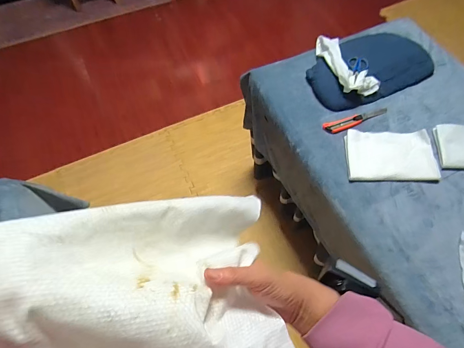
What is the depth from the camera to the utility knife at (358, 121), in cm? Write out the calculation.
Edges: (323, 128), (386, 111)
Physical span parallel to the image plane ≈ 20.3 cm
Apparent span = sqrt((386 - 323)^2 + (128 - 111)^2) = 65 px
Focal length ≈ 310 px
Depth = focal length * physical span / apparent span = 310 * 20.3 / 65 = 96.8 cm
